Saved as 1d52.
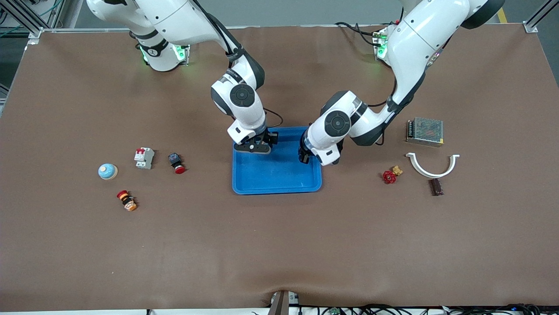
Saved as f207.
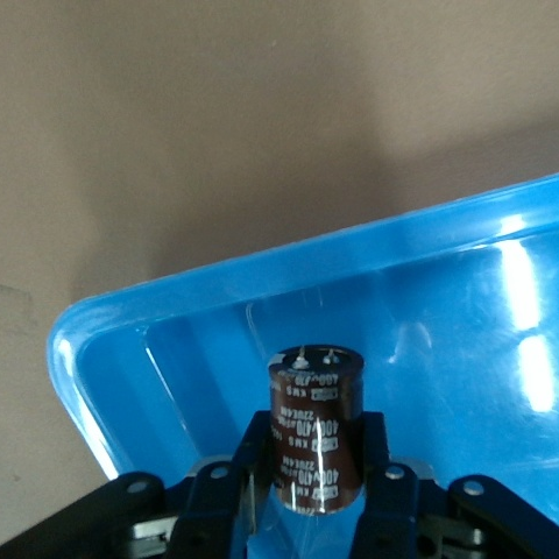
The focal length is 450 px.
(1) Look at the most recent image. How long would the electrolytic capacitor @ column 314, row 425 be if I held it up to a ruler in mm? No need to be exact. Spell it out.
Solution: fifty millimetres
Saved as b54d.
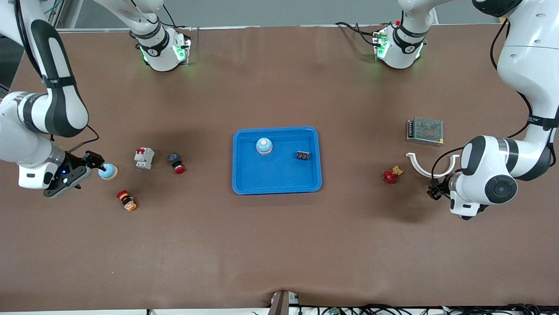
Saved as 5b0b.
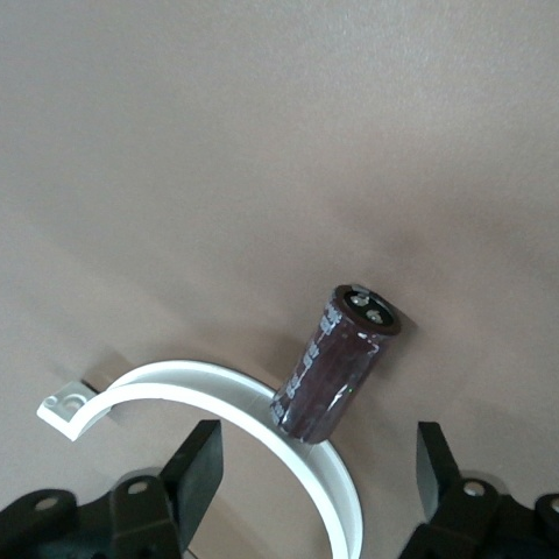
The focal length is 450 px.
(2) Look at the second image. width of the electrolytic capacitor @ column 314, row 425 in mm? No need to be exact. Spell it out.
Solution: twenty-six millimetres
